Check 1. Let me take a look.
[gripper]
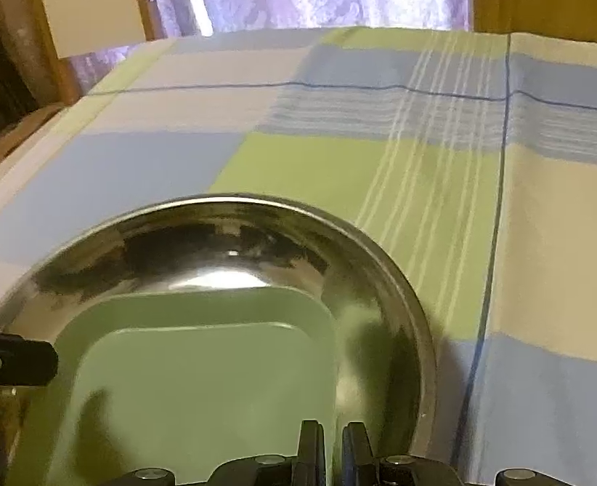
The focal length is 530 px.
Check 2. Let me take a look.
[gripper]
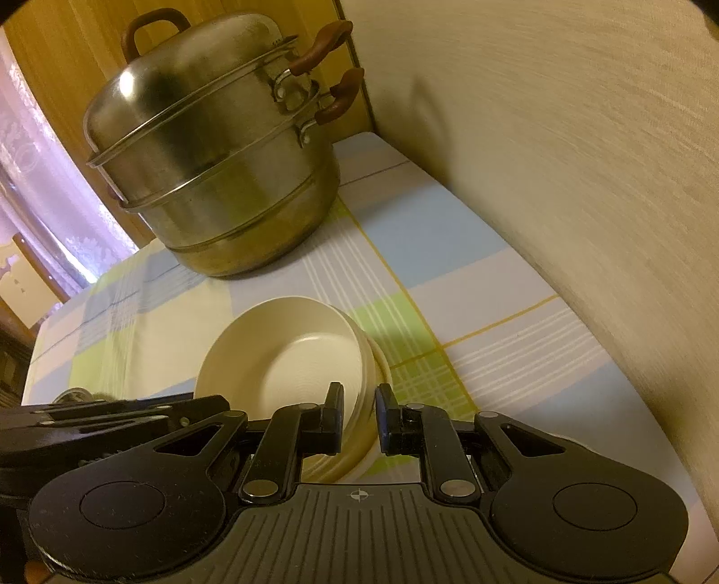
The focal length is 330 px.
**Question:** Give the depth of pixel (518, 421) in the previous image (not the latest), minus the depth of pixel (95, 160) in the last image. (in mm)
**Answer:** -62mm

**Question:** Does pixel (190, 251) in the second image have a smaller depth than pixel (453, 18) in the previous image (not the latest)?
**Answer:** Yes

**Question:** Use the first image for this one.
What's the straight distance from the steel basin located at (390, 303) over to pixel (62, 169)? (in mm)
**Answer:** 311mm

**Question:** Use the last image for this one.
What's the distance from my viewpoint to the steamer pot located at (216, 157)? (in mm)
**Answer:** 270mm

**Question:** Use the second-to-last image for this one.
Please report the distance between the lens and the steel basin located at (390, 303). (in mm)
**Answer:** 204mm

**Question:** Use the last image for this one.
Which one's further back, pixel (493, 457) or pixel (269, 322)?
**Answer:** Pixel (269, 322)

